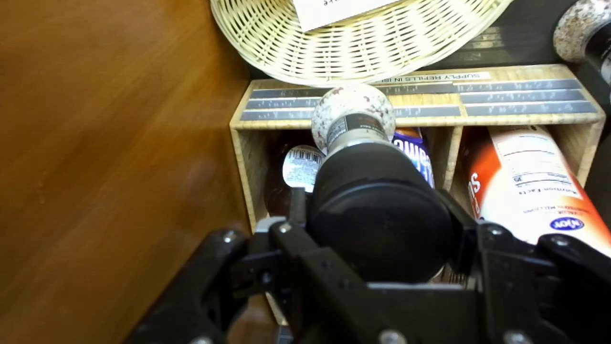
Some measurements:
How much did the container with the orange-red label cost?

The photo can't tell us.

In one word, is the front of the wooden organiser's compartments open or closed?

Open

Quick one: depth of the dark bottle at (299,166)? [cm] Leave out the unit.

35.2

the depth at the wooden panel at (119,166)? [cm] Leave out the unit.

17.8

What's the z-distance of the spot at pixel (104,247) from the camera? [cm] Leave out the unit.

16.9

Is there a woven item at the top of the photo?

Yes, a pale woven basket.

